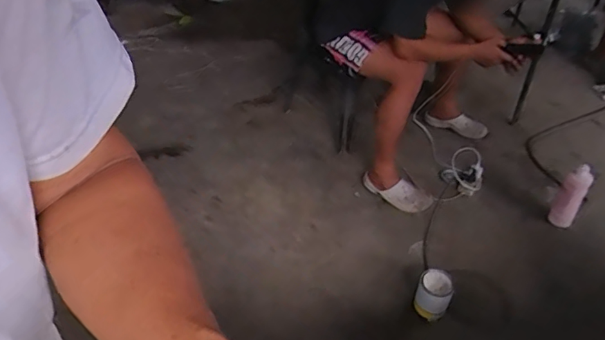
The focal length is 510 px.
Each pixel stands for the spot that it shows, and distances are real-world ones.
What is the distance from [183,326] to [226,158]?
1786mm

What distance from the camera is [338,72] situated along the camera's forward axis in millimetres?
1895

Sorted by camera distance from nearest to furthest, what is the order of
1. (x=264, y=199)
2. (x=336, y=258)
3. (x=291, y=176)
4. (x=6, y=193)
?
(x=6, y=193)
(x=336, y=258)
(x=264, y=199)
(x=291, y=176)

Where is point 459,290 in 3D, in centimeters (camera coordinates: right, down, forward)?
(50.4, 38.8, 163.1)

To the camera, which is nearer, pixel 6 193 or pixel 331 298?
pixel 6 193

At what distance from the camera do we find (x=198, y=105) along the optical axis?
87.20 inches

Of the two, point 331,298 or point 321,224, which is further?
point 321,224

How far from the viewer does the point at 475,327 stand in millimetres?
1556

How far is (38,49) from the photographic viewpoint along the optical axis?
0.877 feet

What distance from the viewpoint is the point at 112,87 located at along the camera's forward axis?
335 millimetres

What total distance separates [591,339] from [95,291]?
1.564m

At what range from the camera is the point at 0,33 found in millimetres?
239

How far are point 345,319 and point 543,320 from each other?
630 mm

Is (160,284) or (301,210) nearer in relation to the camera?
(160,284)

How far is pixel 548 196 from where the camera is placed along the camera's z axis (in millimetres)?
1990

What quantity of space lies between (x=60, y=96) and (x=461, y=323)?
1512 millimetres

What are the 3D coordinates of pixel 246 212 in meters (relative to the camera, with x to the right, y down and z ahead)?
(-0.202, 0.152, 1.824)

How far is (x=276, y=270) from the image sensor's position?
5.362 feet

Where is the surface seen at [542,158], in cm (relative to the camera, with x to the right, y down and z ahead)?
(111.0, -5.2, 234.3)

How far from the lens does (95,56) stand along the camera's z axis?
0.317 m

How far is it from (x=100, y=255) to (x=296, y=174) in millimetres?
1747

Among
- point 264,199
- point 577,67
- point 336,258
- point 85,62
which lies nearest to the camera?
point 85,62

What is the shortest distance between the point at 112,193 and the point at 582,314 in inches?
63.51
